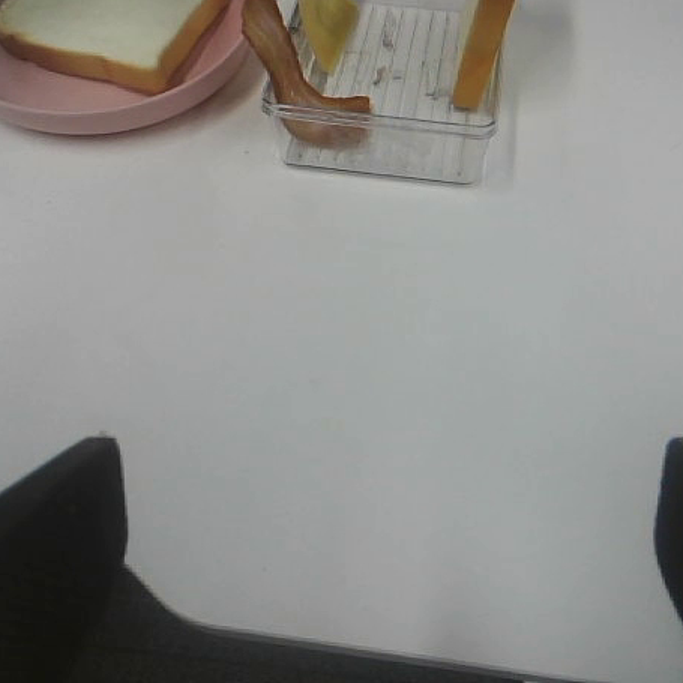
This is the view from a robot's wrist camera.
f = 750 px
Question: After a horizontal mirror of the image, is the white bread slice near <117, 23> found to the left or right of the yellow cheese slice near <327, 15>?
Answer: Right

Question: If the box drawn around the white bread slice near <117, 23> is expanded until it covers the yellow cheese slice near <327, 15> too, which vertical edge of the box stays where it was, the right or left one?
Answer: Left

